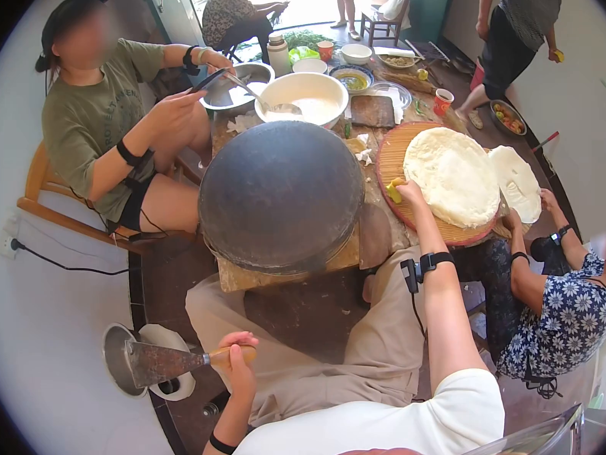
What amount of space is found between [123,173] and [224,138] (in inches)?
16.38

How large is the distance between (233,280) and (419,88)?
36.32 inches

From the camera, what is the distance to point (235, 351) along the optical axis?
0.297 m

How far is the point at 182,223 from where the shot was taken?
690 mm

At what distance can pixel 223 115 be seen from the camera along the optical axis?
2.509 ft

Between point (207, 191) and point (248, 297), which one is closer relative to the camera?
point (207, 191)

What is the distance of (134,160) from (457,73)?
7.623 ft

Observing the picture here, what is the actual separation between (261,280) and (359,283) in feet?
1.730

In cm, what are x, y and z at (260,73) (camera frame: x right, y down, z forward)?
(-16.7, -58.4, 75.2)

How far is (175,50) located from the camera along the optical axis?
0.535 m

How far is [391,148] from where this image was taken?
0.651 metres

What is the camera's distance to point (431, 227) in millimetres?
409

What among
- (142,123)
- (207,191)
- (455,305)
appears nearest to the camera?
(455,305)

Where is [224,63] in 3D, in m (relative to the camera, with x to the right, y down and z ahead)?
(-0.254, -0.511, 0.581)

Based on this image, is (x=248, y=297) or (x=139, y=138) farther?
(x=248, y=297)

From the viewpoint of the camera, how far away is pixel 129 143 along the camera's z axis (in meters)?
0.379

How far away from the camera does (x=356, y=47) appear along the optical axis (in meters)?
0.799

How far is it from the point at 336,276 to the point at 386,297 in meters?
0.470

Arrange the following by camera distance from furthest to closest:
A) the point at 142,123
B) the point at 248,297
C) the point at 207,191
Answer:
1. the point at 248,297
2. the point at 207,191
3. the point at 142,123

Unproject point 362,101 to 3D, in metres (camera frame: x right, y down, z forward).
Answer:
(0.205, -0.444, 0.728)

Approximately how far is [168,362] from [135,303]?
34.73 inches

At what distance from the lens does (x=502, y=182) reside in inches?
25.79

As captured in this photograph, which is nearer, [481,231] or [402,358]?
[402,358]
